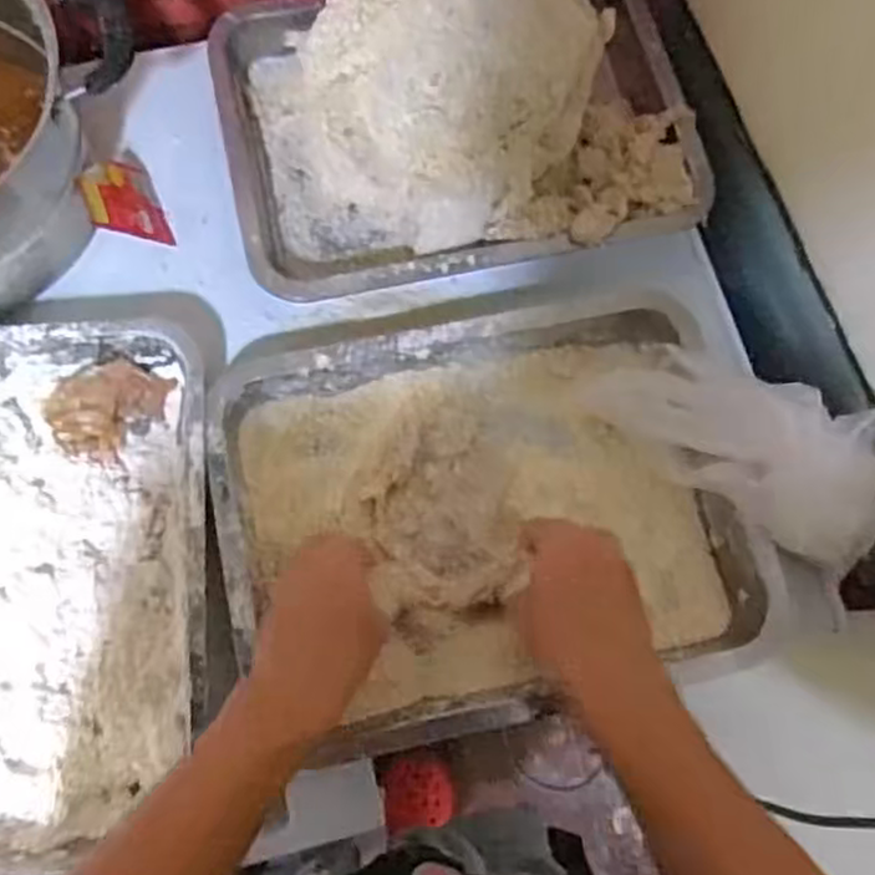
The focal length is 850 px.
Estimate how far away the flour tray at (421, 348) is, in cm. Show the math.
Endpoints: (232, 652), (753, 535)
Actual size ≈ 36.8 cm
Size in pixels = √((753 − 232)² + (652 − 535)²) = 534 px
Distance from the camera = focal length × actual size ÷ size in pixels = 850 × 36.8 ÷ 534 = 58.6 cm
